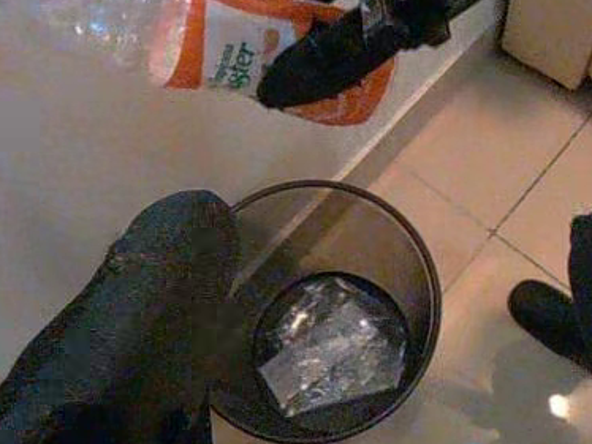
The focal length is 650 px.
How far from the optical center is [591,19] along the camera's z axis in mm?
795

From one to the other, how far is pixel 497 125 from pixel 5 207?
65.6cm

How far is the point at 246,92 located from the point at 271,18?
0.036m

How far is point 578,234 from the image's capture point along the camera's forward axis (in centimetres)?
9.8

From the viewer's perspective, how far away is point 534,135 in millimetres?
881

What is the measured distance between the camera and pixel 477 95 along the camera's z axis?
35.75 inches

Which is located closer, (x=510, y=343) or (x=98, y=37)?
(x=98, y=37)

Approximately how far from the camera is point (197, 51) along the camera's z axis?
0.810 feet

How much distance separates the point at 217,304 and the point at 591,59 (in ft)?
2.962

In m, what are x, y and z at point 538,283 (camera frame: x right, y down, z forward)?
(0.307, 0.079, 0.807)

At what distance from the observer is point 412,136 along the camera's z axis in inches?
35.55

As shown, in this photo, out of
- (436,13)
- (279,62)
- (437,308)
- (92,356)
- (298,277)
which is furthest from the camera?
(298,277)

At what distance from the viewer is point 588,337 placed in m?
0.096

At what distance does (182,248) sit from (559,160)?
34.44 inches

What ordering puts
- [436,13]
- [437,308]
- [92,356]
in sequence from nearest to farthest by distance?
[92,356] → [436,13] → [437,308]

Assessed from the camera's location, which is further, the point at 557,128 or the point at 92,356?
the point at 557,128

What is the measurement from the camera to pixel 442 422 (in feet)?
2.552

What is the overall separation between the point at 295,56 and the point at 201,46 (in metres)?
0.036

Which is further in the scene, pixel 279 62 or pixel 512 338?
pixel 512 338

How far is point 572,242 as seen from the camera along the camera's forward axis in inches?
4.01

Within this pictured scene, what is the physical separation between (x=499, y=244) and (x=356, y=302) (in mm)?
208

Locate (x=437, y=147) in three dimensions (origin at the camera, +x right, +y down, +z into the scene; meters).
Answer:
(0.197, -0.103, 0.890)

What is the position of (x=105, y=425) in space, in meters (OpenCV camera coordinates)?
(-0.018, 0.019, 0.064)
